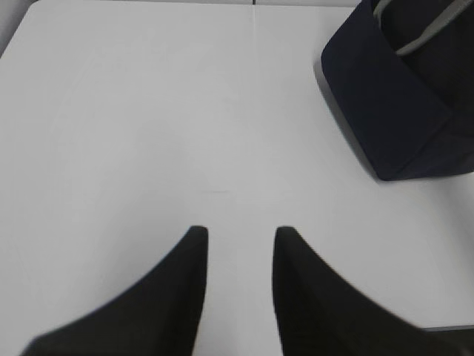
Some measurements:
**Question:** how to center the jaws on the grey strap handle at <435, 27>? left or right, up or down, how much
A rough figure will do.
**Answer:** 19 centimeters to the right and 7 centimeters up to line up with the grey strap handle at <435, 27>.

**Question:** Could you work out how far sideways the hand must move to line up with the bag at <397, 62>? A rough figure will do.
**Answer:** It comes to 17 centimeters to the right.

**Question:** Tool tip moves 20 centimeters along its heading. Still short of the grey strap handle at <435, 27> afterwards? (Y/N)
**Answer:** Y

**Question:** How far does the hand need to go straight ahead to be even with the bag at <397, 62>? A rough figure will do.
**Answer:** Approx. 32 centimeters.

**Question:** Given the wrist camera frame, should the end effector be moved up or down to point directly at the bag at <397, 62>?
**Answer:** Up, in the image.

